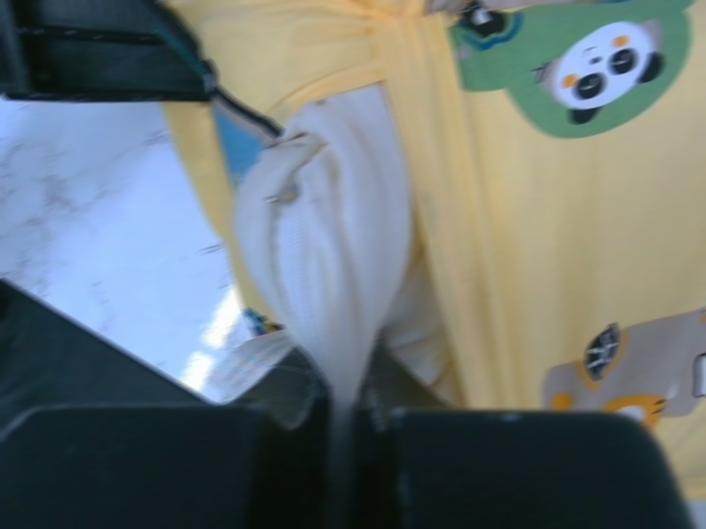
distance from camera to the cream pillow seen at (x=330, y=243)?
100 mm
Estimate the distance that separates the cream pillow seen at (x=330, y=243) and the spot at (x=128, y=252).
266 mm
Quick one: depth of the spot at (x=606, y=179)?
171 mm
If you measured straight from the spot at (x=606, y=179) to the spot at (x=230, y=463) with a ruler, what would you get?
184 mm
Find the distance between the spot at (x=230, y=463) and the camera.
32 mm
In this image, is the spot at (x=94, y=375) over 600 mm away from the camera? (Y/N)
N
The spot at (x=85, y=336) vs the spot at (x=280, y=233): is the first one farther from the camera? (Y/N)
Y
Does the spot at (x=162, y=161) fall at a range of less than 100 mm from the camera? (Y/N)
N
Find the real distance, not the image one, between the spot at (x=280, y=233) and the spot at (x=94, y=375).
282 mm
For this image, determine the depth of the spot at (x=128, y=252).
314 mm
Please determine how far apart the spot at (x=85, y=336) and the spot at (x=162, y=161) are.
140 mm
